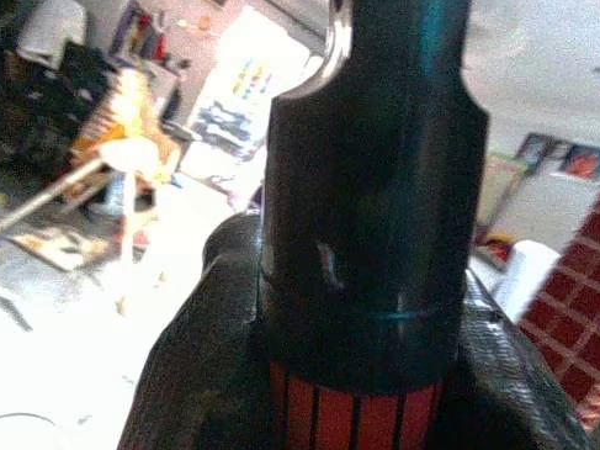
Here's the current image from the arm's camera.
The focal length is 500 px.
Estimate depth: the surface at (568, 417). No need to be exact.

2 in.

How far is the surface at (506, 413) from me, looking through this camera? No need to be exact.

2 in.

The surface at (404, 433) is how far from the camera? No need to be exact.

2 in.

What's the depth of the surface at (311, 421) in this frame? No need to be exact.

2 in.

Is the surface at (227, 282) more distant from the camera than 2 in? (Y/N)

Y.

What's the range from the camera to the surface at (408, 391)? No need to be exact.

2 in.

